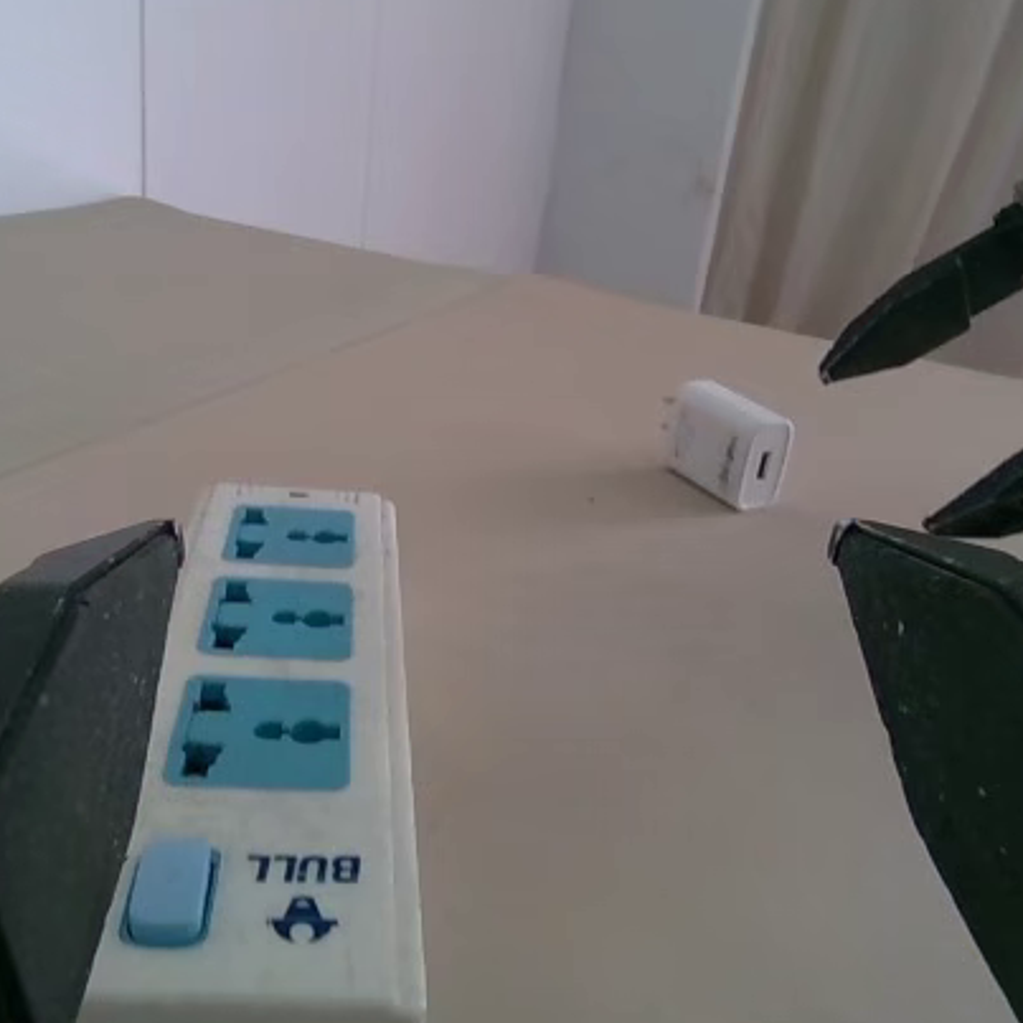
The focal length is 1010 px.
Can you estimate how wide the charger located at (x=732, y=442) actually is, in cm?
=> 5.0
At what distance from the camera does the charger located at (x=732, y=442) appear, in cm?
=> 38.4
